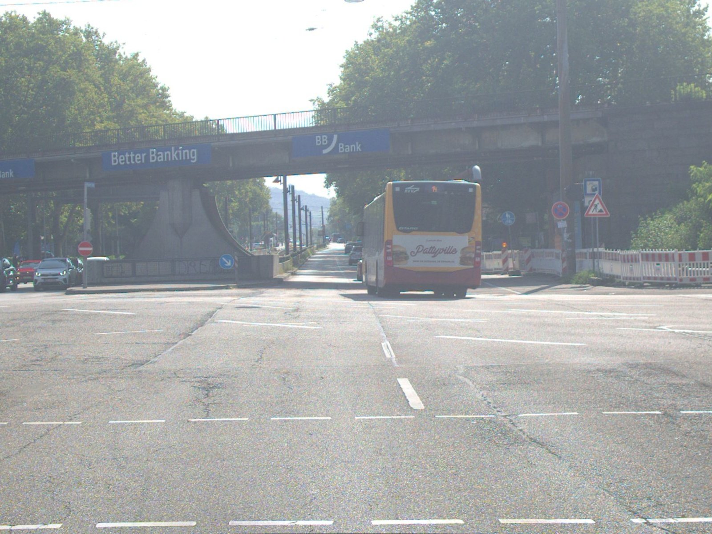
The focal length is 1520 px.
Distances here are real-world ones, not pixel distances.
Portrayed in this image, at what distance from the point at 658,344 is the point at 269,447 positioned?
452 inches

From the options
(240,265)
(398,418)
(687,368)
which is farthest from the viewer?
(240,265)

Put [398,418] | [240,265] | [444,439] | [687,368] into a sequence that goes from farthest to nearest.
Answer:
[240,265] > [687,368] > [398,418] > [444,439]

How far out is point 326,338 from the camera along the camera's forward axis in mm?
23813

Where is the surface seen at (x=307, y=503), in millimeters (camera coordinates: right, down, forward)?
(-285, 1367, 8891)

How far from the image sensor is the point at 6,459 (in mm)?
10910

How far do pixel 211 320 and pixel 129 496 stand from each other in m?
19.1

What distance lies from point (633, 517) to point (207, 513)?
2.36 m

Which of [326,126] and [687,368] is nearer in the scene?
[687,368]

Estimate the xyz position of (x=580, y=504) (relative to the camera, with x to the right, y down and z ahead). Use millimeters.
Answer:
(1277, 1339, 8667)

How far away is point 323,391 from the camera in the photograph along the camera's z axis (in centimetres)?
1579

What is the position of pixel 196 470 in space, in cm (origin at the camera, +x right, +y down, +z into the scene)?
(-107, 136, 1025)

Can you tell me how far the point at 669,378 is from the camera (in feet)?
54.4

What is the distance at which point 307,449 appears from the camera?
1136 centimetres

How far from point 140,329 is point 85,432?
45.0 ft

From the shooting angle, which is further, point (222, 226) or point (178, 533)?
point (222, 226)

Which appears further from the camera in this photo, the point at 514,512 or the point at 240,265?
the point at 240,265

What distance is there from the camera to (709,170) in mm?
49838

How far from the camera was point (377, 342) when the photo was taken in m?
22.8

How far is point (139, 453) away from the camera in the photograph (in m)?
11.2

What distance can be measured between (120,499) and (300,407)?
5.09m

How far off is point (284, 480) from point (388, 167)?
64.7m

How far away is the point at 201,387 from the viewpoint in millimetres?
16430
